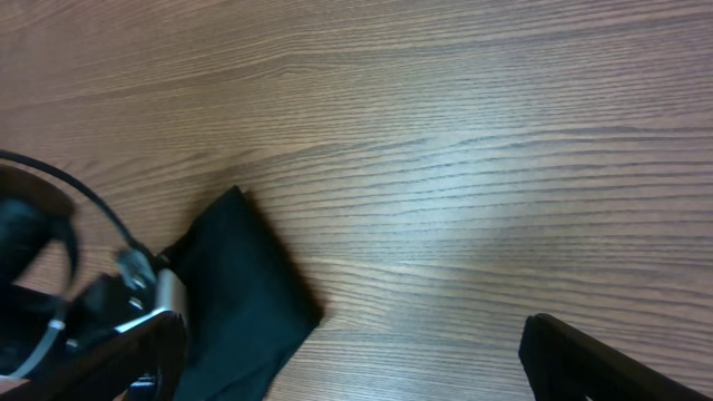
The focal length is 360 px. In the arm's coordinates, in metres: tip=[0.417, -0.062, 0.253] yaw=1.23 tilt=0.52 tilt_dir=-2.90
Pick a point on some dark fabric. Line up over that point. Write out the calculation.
Dark fabric: at (253, 311)
Where the gripper would land: (438, 236)
Error right in the picture ≈ -0.179 m
Error up in the picture ≈ -0.078 m
Picture right, in the arm's axes = (cos(yaw), sin(yaw)) = (cos(1.23), sin(1.23)) = (0.334, 0.942)
Picture up, in the arm's axes = (-sin(yaw), cos(yaw)) = (-0.942, 0.334)
Move = error right × picture right + error up × picture up = -0.179 × (0.334, 0.942) + (-0.078) × (-0.942, 0.334) = (0.014, -0.195) m
New position = tip + move = (0.417, -0.062) + (0.014, -0.195) = (0.431, -0.257) m
Length of the move = √(0.014² + (-0.195)²) = 0.196 m
Lined up already (within 0.02 m)? 0.196 ≥ 0.02, so no
